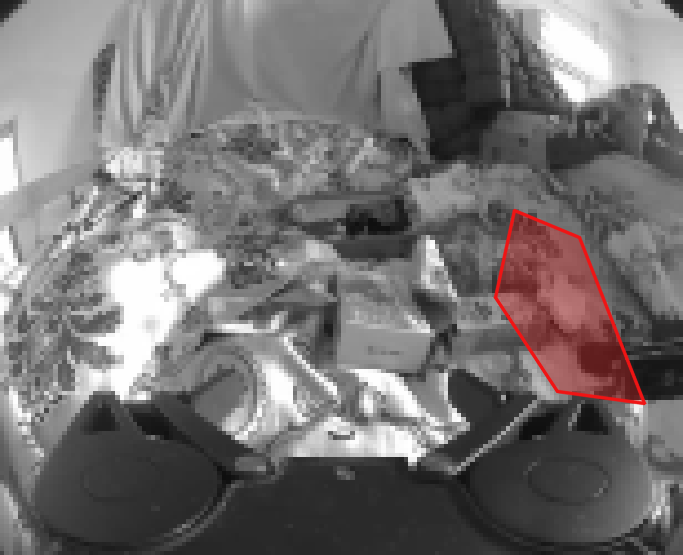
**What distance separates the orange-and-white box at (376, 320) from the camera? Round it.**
26 centimeters

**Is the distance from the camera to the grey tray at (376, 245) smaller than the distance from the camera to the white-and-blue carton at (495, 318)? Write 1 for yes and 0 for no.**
0

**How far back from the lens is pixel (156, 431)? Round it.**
8 centimeters

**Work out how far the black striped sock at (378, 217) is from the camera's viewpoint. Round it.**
47 centimeters

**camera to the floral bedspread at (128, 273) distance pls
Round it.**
27 centimeters

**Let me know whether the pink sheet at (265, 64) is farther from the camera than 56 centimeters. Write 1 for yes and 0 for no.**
1

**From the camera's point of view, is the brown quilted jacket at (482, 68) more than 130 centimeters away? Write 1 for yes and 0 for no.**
0

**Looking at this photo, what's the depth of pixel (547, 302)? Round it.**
30 centimeters

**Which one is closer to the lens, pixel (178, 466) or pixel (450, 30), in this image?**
pixel (178, 466)

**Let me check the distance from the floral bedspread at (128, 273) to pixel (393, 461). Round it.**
32 centimeters

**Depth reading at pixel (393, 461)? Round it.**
6 centimeters

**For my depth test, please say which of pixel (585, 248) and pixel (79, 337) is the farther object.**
pixel (585, 248)

